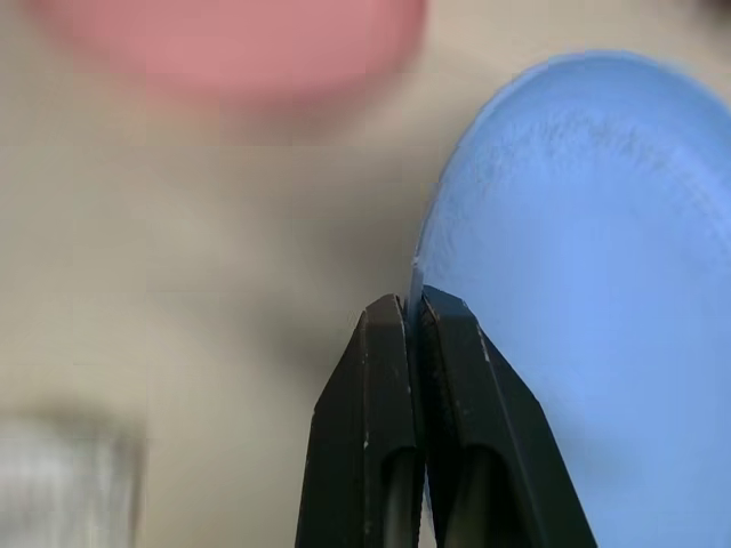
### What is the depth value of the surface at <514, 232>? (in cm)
approx. 13 centimetres

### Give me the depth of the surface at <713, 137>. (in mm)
approx. 173 millimetres

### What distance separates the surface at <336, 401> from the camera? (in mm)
approx. 67 millimetres

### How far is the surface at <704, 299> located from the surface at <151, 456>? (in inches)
approx. 8 inches

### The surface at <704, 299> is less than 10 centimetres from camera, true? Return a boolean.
false

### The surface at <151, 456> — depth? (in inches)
approx. 5 inches

